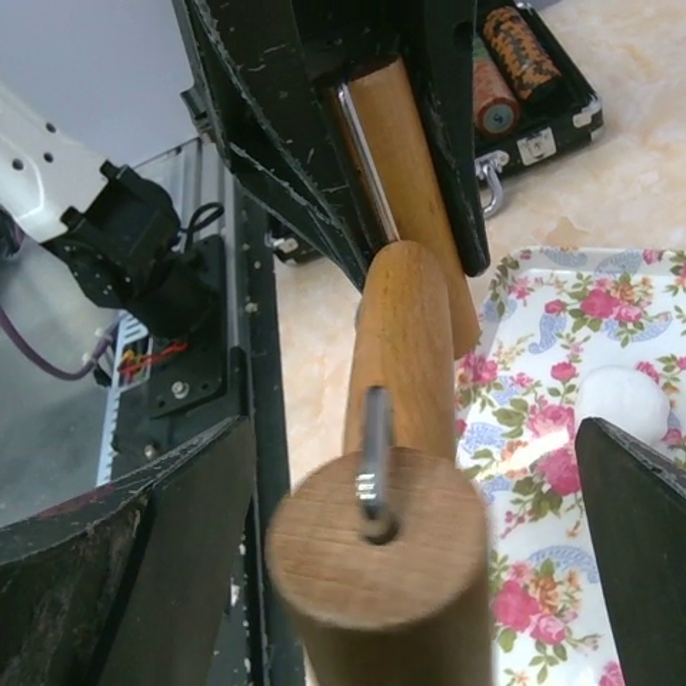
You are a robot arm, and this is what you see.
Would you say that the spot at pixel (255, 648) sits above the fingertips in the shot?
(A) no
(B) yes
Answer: A
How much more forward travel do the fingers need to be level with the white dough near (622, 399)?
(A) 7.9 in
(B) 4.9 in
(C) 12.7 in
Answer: B
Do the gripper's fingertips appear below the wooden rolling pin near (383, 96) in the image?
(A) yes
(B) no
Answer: A
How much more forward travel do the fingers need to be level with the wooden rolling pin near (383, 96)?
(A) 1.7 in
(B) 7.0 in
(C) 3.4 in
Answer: C
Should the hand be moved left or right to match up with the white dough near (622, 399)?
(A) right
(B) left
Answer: A
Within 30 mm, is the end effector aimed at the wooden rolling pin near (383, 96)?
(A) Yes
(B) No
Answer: B
